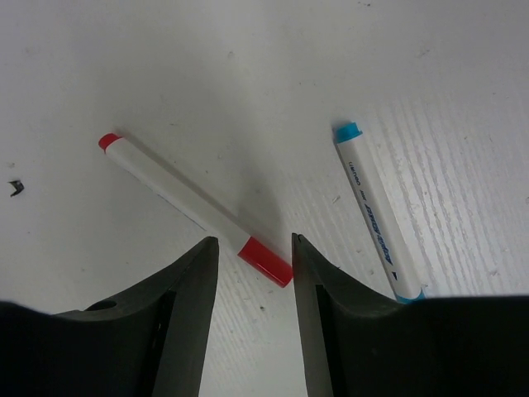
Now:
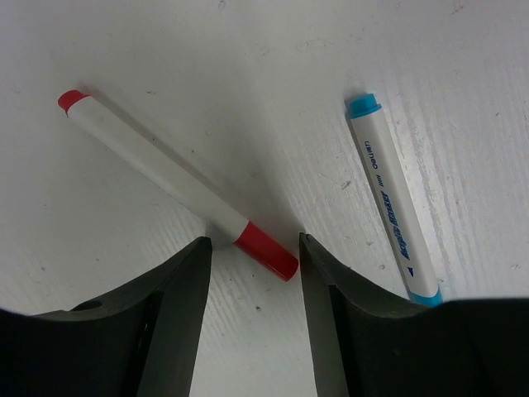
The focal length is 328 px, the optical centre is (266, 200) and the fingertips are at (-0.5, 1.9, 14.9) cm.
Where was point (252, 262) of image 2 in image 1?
[254, 270]
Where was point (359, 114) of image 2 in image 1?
[343, 139]
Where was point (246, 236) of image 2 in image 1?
[248, 249]
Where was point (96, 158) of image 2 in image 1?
[126, 186]
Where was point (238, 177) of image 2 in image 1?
[242, 195]
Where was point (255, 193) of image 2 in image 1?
[257, 209]
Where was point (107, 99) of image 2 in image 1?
[135, 140]
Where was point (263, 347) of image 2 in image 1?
[266, 344]
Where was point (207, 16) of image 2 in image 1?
[219, 65]
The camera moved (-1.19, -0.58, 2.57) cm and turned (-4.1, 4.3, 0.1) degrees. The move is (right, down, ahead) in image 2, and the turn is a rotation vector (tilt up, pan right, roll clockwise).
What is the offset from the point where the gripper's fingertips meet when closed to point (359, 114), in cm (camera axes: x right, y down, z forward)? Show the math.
Same point in image 1: (343, 139)
Lens distortion: small
With the camera's turn undone = (343, 139) rotated by (4.1, -4.3, -0.1) degrees = (318, 115)
Disparity in x = 318 - 359 = -41 px
Pixels from centre = 318 - 266 = 52 px
Depth = (focal length · move right - pixels from centre · move ahead) / disparity = (328 · (-1.19) - 52 · 2.57) / (-41) = (-390.32 - 133.64) / (-41) = -523.96 / (-41) = 12.8 cm
Right of the camera = (x - centre x) · depth / focal length = (359 - 266) · 12.8 / 328 = 3.6 cm
Down from the camera = (y - centre y) · depth / focal length = (114 - 200) · 12.8 / 328 = -3.4 cm
Offset = (right, down, depth) - fingertips = (3.6, -3.4, 12.8) - (-0.5, 1.9, 14.9) = (4.1, -5.3, -2.1) cm
If I closed now, would that point be between the fingertips? no
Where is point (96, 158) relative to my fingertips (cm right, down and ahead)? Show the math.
Same point in image 1: (126, 186)
Lens distortion: small
With the camera's turn undone = (126, 186) rotated by (4.1, -4.3, -0.1) degrees = (95, 162)
Disparity in y = 162 - 158 = 4 px, too small to triangulate
Depth by eye ≈ 14.5 cm
Right of the camera = (x - centre x) · depth / focal length = (96 - 266) · 14.5 / 328 = -7.5 cm
Down from the camera = (y - centre y) · depth / focal length = (158 - 200) · 14.5 / 328 = -1.9 cm
Offset = (right, down, depth) - fingertips = (-7.5, -1.9, 14.5) - (-0.5, 1.9, 14.9) = (-7.0, -3.8, -0.4) cm
If I closed now, would that point be between the fingertips? no
